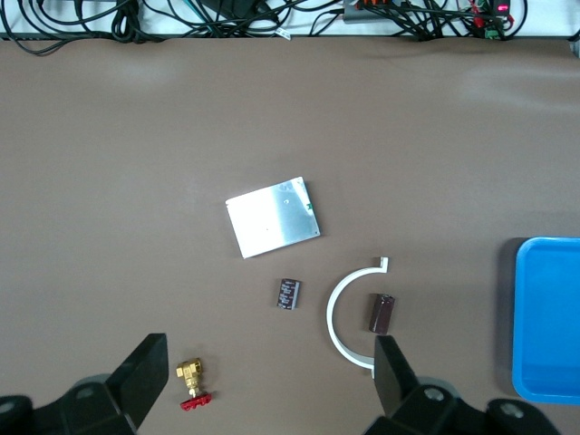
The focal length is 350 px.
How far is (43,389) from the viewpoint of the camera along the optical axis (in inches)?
24.20

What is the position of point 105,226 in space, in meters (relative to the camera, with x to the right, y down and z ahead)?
(-0.330, 0.008, 0.615)

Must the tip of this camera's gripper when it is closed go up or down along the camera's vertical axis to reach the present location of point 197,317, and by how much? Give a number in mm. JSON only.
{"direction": "down", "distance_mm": 104}

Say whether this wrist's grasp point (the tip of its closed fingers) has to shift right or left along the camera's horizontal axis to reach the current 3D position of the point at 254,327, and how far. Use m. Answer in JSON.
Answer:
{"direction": "left", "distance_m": 0.056}

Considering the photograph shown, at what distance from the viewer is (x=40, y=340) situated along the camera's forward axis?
2.023 feet

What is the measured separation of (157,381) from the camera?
141 mm

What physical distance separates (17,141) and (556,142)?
938mm

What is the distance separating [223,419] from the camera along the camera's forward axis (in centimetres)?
60.2

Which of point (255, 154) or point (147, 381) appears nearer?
point (147, 381)

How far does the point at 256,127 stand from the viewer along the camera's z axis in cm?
60.7

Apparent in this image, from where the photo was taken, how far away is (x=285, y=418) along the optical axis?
598 millimetres

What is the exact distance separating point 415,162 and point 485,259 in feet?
0.660

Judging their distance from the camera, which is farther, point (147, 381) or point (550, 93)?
point (550, 93)

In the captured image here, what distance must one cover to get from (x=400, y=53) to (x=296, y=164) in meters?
0.261

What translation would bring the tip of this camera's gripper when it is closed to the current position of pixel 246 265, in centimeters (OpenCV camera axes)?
(-7.0, 1.4, 44.1)

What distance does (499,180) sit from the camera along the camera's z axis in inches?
23.17

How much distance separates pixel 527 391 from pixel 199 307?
1.804 ft

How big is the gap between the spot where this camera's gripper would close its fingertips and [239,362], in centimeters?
48.2

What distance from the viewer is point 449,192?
0.592m

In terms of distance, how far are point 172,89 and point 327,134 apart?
0.930 ft

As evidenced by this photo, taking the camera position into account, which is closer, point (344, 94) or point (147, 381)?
point (147, 381)

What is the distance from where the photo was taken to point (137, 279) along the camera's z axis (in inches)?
24.08

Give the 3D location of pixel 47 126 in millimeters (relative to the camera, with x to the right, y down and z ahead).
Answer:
(-438, -170, 622)

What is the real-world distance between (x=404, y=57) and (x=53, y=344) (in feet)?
2.602

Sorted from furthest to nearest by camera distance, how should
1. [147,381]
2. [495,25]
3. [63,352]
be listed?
[63,352], [495,25], [147,381]

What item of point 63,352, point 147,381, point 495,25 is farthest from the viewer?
point 63,352

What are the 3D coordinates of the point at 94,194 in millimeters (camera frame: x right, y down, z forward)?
(-350, -48, 617)
